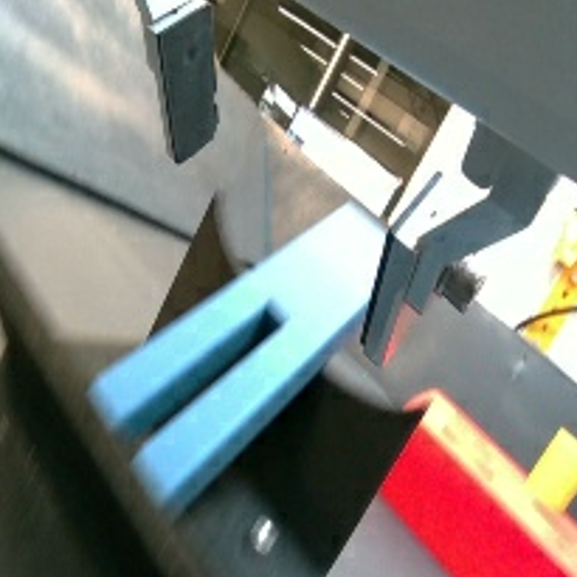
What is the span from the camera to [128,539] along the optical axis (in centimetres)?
10.3

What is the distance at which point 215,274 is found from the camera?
0.206 meters

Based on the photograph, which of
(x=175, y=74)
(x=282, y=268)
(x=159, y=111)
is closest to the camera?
(x=175, y=74)

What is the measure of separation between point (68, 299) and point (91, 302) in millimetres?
16

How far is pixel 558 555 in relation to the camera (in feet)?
0.885

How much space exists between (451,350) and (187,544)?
53.5cm

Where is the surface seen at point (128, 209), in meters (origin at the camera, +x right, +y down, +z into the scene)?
(-0.148, -0.055, 0.396)

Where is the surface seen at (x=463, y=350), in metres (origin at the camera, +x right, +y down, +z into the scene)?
(0.221, 0.059, 0.572)

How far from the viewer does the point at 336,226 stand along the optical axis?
0.708 feet

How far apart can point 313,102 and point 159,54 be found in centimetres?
314.2

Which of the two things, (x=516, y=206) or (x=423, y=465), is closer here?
(x=516, y=206)

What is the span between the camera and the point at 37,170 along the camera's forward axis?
316mm

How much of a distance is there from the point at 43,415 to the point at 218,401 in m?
0.054

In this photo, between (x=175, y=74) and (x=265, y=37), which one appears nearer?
(x=175, y=74)

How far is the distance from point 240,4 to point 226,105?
10.728 ft

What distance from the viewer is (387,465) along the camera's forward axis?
168mm

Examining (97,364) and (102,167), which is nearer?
(97,364)

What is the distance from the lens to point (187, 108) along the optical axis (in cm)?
16.7

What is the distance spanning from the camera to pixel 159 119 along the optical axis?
0.454 meters

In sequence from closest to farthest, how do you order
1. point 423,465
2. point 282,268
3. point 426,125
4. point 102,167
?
1. point 282,268
2. point 423,465
3. point 102,167
4. point 426,125

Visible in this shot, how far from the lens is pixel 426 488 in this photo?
29.6cm

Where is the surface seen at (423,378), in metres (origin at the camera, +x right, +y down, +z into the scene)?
(0.173, 0.087, 0.575)

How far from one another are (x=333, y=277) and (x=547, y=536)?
0.736 ft
